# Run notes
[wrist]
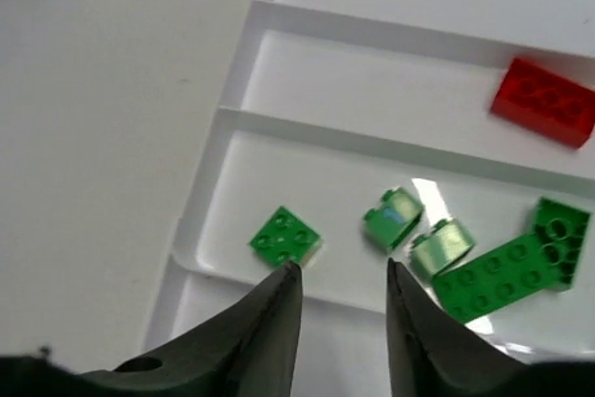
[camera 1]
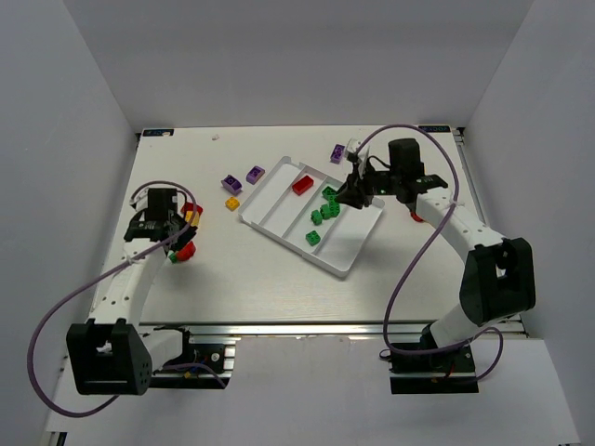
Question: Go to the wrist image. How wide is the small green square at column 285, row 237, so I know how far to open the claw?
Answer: 0.034 m

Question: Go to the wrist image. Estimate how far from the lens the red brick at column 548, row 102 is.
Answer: 0.325 m

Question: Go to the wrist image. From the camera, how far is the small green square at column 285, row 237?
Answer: 0.307 m

